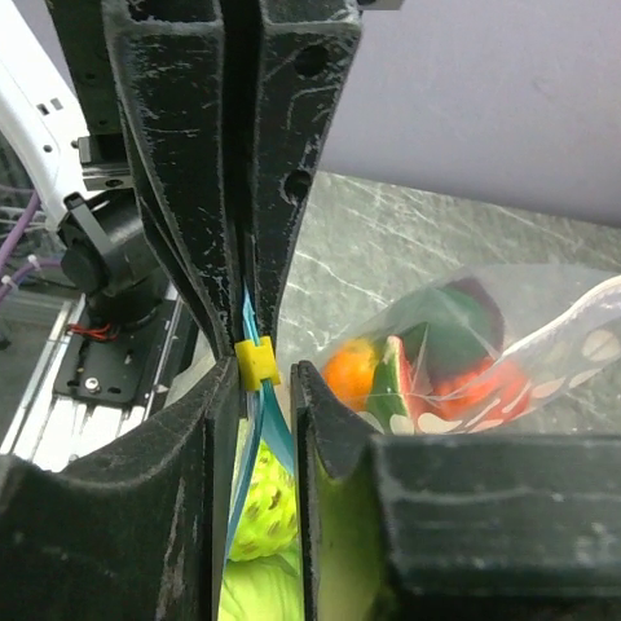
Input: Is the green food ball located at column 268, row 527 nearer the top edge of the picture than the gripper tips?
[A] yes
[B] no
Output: [B]
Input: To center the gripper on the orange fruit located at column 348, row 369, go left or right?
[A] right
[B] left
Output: [A]
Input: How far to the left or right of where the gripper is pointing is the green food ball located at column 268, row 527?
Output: left: 0.005 m
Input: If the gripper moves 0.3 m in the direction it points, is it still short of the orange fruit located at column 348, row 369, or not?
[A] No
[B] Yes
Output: [A]
